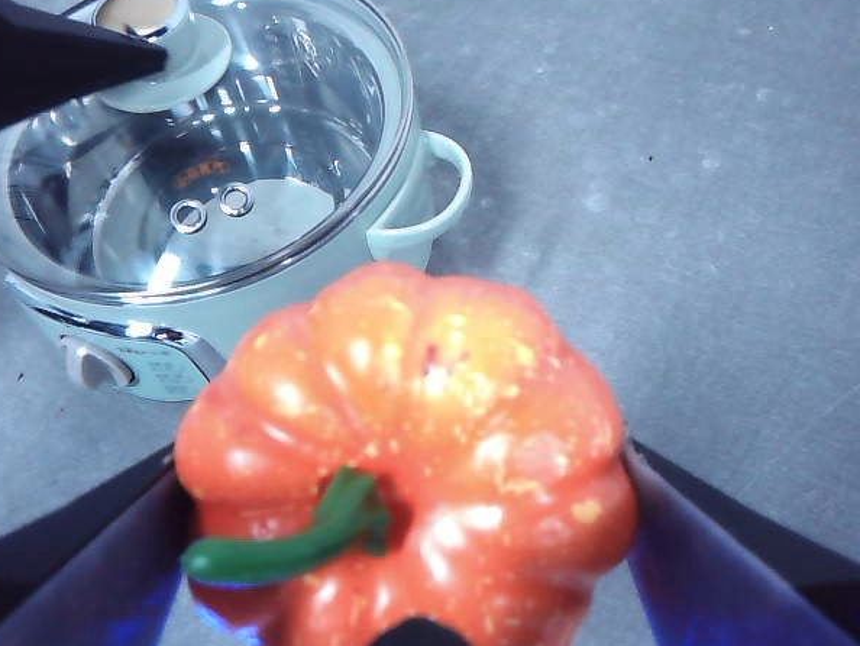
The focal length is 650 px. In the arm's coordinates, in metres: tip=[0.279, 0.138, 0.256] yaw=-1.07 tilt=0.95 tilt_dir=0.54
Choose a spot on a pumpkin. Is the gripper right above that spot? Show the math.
Pumpkin: at (411, 485)
Spot straight below the gripper: (407, 449)
Offset right in the picture ≈ 0.002 m
Offset up in the picture ≈ -0.017 m
Picture right, in the arm's axes = (cos(yaw), sin(yaw)) = (cos(-1.07), sin(-1.07)) = (0.480, -0.877)
Picture up, in the arm's axes = (-sin(yaw), cos(yaw)) = (0.877, 0.480)
Move = offset right × picture right + offset up × picture up = 0.002 × (0.480, -0.877) + (-0.017) × (0.877, 0.480) = (-0.014, -0.010) m
Goal = tip + move = (0.279, 0.138) + (-0.014, -0.010) = (0.265, 0.128) m
Distance to move = √((-0.014)² + (-0.010)²) = 0.017 m
Lined up (within 0.02 m)? 0.017 < 0.02, so yes
